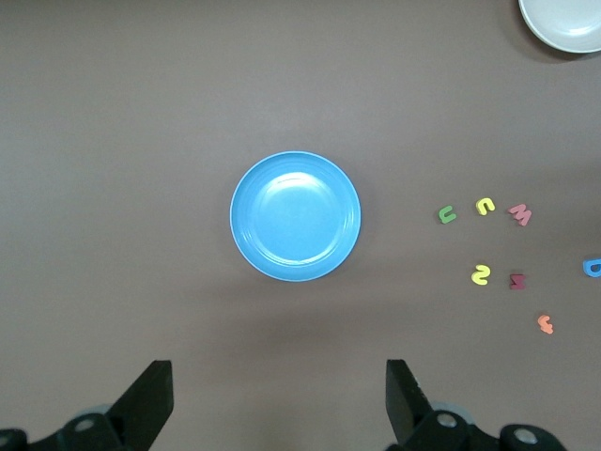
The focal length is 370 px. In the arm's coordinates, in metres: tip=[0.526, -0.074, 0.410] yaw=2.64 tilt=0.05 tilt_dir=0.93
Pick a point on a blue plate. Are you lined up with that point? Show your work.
Blue plate: pixel (295, 211)
Spot straight below the gripper: (298, 233)
Offset right in the image ≈ -0.005 m
Offset up in the image ≈ 0.032 m
Image right, in the arm's axes = (cos(yaw), sin(yaw)) = (cos(2.64), sin(2.64)) = (-0.877, 0.481)
Image up, in the arm's axes = (-sin(yaw), cos(yaw)) = (-0.481, -0.877)
Move = offset right × image right + offset up × image up = -0.005 × (-0.877, 0.481) + 0.032 × (-0.481, -0.877) = (-0.011, -0.030) m
Target = tip + move = (0.526, -0.074) + (-0.011, -0.030) = (0.515, -0.104) m
Distance to move = √((-0.011)² + (-0.030)²) = 0.032 m
Lined up (within 0.02 m)? 0.032 ≥ 0.02, so no
